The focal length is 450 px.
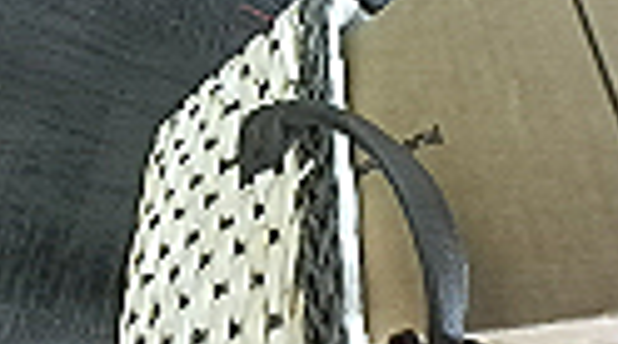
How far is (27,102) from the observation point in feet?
1.096

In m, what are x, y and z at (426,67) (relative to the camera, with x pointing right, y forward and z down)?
(0.049, 0.184, -0.044)

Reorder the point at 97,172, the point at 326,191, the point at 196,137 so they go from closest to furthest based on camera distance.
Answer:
the point at 326,191 → the point at 196,137 → the point at 97,172

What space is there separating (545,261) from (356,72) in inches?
4.88

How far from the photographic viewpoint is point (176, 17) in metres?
0.404

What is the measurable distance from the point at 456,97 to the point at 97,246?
0.303m

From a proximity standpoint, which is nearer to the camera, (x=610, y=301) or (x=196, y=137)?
(x=610, y=301)

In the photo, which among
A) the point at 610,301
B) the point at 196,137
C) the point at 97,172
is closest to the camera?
the point at 610,301

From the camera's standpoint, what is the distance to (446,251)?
0.127m

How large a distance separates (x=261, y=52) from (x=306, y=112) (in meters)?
0.074

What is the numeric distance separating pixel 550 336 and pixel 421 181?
6.2cm

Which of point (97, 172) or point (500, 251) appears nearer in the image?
point (500, 251)

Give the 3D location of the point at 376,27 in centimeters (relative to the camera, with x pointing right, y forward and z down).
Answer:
(3.2, 21.1, -7.0)

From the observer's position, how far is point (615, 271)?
4.59 inches

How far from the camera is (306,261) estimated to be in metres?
0.173

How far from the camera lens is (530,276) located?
0.442 ft

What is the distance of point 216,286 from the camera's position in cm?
21.0

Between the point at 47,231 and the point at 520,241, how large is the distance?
1.068 ft

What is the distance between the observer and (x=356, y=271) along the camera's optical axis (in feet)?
0.567

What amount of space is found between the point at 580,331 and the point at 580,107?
67 millimetres

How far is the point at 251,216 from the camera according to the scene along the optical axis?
202mm

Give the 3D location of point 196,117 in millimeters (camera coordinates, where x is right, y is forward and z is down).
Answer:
(-66, 270, -33)

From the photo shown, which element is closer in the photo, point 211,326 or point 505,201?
point 505,201
